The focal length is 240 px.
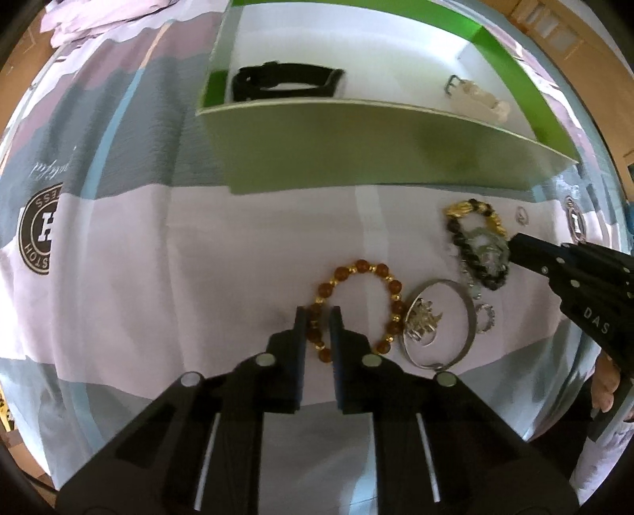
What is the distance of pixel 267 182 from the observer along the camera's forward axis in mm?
128

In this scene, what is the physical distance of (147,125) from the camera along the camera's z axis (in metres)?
0.134

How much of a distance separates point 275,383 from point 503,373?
18.6 cm

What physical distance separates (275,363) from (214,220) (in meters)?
0.089

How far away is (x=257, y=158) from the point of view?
4.02 inches

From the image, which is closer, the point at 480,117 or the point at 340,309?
the point at 340,309

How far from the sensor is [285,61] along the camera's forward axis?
0.162 meters

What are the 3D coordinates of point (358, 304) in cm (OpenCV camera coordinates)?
(2.3, 2.9, 13.3)

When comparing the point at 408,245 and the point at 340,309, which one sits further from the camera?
the point at 408,245

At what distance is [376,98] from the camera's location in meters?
0.165

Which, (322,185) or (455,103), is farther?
(455,103)

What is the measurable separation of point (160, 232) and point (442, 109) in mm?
245

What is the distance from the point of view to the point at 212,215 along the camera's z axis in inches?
5.14

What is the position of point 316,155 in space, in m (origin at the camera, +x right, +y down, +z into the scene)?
(0.000, -0.045, 0.107)

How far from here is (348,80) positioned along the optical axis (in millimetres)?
165

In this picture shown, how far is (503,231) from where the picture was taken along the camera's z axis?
152 mm

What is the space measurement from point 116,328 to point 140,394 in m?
0.044
